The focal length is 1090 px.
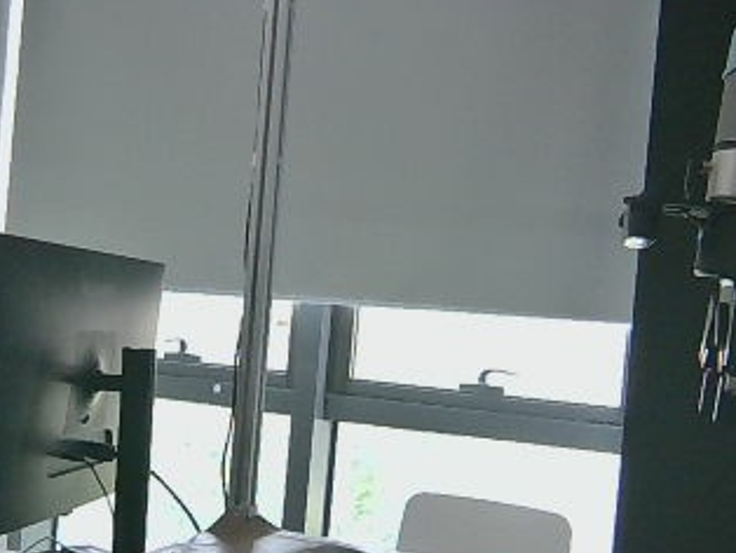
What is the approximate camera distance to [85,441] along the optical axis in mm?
1310

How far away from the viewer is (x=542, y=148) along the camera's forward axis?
8.633ft

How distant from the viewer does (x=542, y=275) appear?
2617mm

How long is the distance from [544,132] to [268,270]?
1.344 metres

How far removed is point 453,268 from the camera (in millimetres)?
2673

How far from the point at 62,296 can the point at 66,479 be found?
22.6 cm

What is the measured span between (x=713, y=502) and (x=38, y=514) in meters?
1.470

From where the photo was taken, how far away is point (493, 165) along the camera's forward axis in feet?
8.732

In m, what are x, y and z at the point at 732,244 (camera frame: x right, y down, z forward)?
(0.283, -0.024, 0.889)

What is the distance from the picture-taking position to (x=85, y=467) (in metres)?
1.317

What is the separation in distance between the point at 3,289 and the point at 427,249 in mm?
1689

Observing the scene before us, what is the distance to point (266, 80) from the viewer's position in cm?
149.0

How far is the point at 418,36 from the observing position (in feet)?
8.940

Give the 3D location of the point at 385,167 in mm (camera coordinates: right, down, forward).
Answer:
(41, -269, 2731)

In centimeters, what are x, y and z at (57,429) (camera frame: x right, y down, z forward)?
(-36.0, 17.8, 123.2)

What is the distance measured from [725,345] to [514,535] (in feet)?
4.764

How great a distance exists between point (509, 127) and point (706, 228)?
1.775 meters

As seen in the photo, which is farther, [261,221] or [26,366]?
[261,221]

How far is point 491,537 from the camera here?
2.247 m
